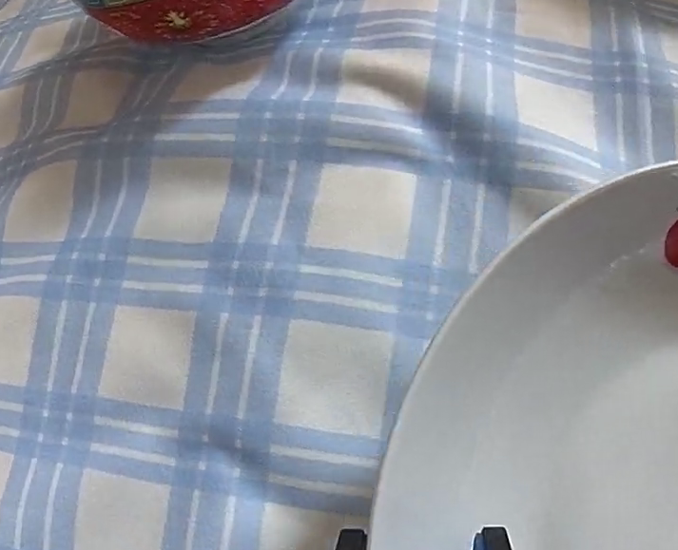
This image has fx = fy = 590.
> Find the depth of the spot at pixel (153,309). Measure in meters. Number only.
0.169
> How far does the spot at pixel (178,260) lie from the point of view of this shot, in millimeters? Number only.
174
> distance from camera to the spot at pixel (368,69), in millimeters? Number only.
188
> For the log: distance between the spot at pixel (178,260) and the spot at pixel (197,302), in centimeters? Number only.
1.6
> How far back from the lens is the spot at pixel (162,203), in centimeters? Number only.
18.2
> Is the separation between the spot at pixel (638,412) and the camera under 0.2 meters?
yes
